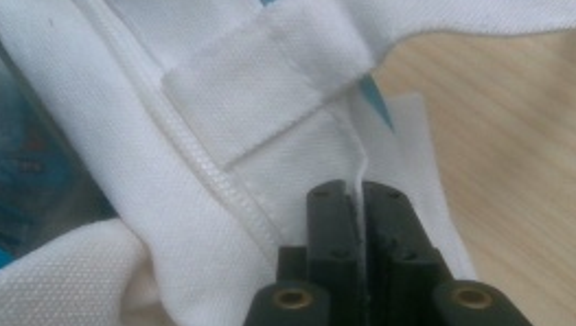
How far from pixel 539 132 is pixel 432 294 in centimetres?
10.8

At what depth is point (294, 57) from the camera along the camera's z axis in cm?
11.9

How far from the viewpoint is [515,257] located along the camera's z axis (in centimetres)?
13.4

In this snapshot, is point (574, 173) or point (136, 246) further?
point (574, 173)

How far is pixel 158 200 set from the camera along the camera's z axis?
0.108 m

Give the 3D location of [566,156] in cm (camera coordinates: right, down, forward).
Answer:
(8.9, -0.2, 14.9)

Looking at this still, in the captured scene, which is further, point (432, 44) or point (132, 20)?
point (432, 44)

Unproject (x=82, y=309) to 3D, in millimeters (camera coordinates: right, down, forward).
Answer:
(-39, 28, 90)

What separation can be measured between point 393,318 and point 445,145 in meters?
0.090

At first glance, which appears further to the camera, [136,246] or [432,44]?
[432,44]

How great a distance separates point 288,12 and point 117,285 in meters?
0.074

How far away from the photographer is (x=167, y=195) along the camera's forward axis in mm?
109

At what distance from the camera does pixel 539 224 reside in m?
0.139

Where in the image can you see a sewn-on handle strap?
(456, 3)

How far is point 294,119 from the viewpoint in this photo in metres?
0.117

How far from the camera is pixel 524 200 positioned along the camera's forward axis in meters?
0.143

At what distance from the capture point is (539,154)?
15.0 centimetres
